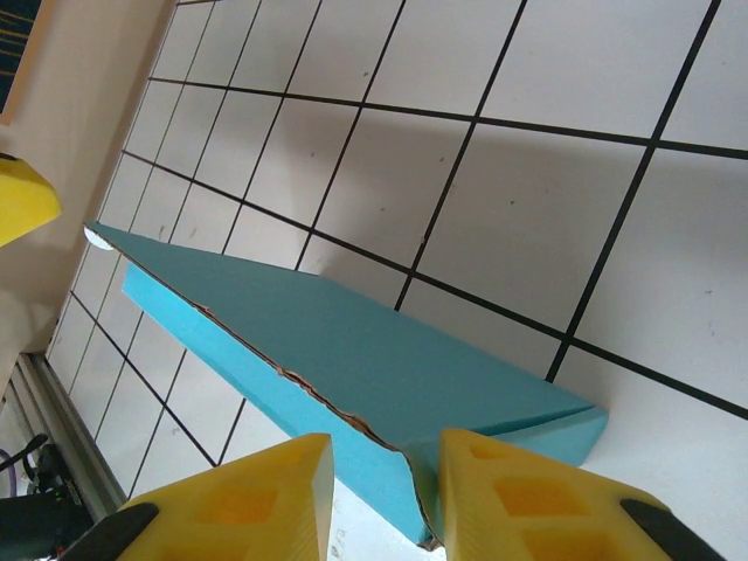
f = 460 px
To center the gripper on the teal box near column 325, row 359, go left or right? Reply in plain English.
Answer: Compared with the jaws, the teal box near column 325, row 359 is off to the left.
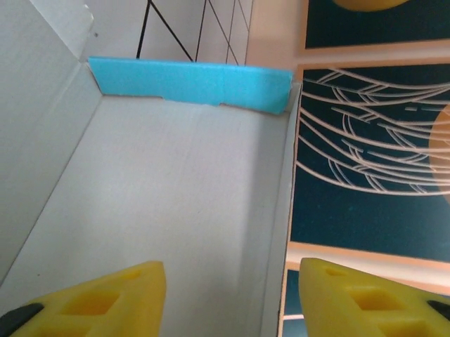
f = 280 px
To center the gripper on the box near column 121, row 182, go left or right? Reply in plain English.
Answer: Compared with the jaws, the box near column 121, row 182 is off to the left.
